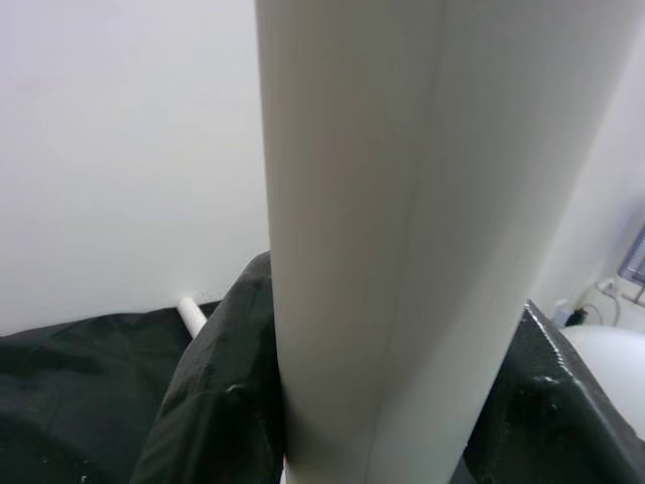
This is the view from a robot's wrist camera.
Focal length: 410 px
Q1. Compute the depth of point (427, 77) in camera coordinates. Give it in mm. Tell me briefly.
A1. The camera is separated from point (427, 77) by 48 mm.

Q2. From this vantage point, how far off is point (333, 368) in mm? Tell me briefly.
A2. From the lens, point (333, 368) is about 56 mm away.

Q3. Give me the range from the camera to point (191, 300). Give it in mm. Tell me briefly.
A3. Point (191, 300) lies at roughly 565 mm from the camera.

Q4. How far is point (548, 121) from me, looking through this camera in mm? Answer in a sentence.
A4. As far as I can tell, point (548, 121) is 51 mm from the camera.

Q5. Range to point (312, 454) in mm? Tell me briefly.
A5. Point (312, 454) appears at a camera distance of 64 mm.

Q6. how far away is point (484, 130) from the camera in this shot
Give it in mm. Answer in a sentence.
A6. From where the picture was taken, point (484, 130) is about 50 mm away.

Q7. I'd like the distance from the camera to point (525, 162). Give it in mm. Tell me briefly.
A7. Point (525, 162) sits 53 mm from the camera.

